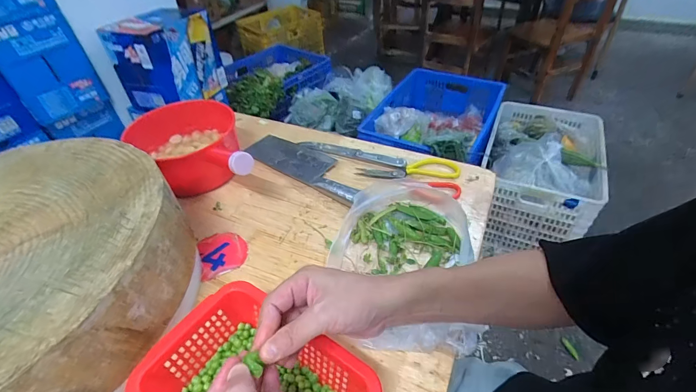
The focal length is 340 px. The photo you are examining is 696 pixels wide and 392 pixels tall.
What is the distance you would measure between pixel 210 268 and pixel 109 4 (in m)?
1.210

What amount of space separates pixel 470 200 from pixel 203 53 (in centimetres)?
114.8

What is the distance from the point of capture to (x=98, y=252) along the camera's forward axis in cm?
37.2

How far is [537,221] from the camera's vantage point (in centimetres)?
124.4

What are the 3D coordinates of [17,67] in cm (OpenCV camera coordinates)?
(-96.7, -37.5, 100.1)

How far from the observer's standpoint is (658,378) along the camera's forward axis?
0.796 feet

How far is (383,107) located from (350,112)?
0.228 metres

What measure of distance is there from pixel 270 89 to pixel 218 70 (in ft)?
1.101

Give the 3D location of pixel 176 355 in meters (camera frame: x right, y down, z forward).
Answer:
(-0.190, 0.177, 0.380)

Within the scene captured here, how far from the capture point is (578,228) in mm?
1185

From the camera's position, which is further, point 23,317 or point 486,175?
point 486,175

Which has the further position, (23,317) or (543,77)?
(543,77)

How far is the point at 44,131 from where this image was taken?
111.7cm

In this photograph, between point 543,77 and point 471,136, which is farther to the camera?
point 543,77

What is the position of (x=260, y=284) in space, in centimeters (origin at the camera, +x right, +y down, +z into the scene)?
(-12.9, 13.0, 50.3)

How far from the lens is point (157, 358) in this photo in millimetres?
364

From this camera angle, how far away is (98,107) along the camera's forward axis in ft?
4.027

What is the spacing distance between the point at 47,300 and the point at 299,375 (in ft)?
0.862

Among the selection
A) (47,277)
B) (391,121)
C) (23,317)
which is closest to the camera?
(23,317)

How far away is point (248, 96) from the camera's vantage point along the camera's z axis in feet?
5.289

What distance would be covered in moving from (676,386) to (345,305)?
0.232 meters

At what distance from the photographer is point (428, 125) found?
1.609m

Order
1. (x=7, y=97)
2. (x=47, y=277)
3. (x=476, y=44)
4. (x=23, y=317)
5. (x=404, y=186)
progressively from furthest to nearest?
(x=476, y=44), (x=7, y=97), (x=404, y=186), (x=47, y=277), (x=23, y=317)
